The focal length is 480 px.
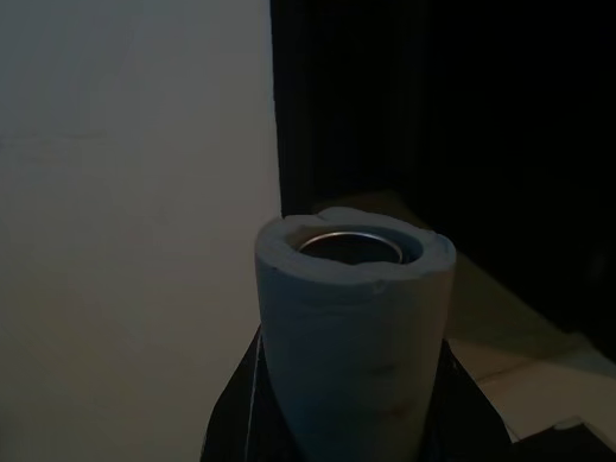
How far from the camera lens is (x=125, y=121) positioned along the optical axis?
381mm

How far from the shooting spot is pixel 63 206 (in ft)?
1.292

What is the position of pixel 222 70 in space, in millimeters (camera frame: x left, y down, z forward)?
(71, -132, 388)

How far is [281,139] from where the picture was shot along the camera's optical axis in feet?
1.413

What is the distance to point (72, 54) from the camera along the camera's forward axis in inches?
13.65

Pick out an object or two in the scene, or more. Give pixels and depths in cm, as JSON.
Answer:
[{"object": "broom handle", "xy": [351, 342], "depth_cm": 6.0}]

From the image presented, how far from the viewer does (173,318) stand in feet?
1.570

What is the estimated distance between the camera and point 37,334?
1.432 feet

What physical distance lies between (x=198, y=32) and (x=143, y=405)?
38.5 centimetres

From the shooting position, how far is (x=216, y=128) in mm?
409

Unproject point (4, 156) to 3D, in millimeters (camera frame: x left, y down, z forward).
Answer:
(238, -58, 363)

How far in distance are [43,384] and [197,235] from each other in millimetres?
214

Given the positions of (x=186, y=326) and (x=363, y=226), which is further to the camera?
(x=186, y=326)

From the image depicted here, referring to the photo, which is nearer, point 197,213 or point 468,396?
point 468,396

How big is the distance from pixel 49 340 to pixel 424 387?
1.525 feet

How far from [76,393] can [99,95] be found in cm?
30.3

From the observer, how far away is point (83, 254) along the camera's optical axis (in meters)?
0.418

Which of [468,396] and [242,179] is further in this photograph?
[242,179]
